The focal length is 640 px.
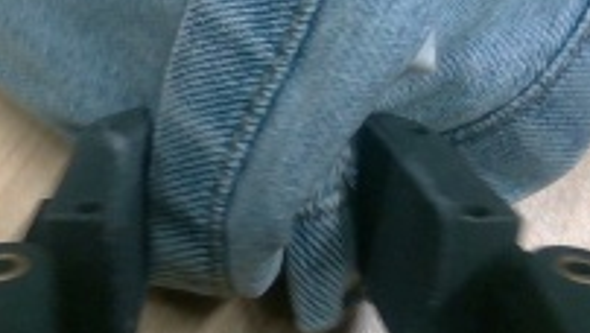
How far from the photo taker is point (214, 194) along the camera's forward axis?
8.1cm

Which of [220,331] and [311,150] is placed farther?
[220,331]

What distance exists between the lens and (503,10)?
99 mm

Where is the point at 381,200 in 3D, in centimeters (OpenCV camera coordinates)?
(1.1, 0.4, 8.7)

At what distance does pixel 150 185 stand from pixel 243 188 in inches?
0.53

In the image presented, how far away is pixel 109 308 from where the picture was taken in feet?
0.229

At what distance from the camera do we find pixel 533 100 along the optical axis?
0.324 ft

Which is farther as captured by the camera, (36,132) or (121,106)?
(36,132)

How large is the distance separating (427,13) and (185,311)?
0.061m

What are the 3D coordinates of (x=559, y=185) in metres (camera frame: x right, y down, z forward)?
(0.050, 0.003, 0.130)

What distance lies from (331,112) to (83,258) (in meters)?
0.035

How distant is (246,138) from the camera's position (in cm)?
7.9

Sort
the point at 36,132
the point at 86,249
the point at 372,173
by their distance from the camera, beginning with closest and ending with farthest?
the point at 86,249, the point at 372,173, the point at 36,132

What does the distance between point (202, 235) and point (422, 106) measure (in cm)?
3.8

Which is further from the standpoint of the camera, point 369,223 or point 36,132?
point 36,132

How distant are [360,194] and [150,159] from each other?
30mm

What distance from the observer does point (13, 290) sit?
0.060 meters

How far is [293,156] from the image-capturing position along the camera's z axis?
8.1 centimetres

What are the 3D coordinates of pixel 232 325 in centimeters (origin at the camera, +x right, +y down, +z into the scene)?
(-1.1, 2.7, 10.8)

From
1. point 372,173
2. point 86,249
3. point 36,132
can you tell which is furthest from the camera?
point 36,132

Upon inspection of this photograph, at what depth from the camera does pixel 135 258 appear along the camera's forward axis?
78 mm

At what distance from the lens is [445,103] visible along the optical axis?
0.317 ft

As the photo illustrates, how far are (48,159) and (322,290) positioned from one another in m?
0.057
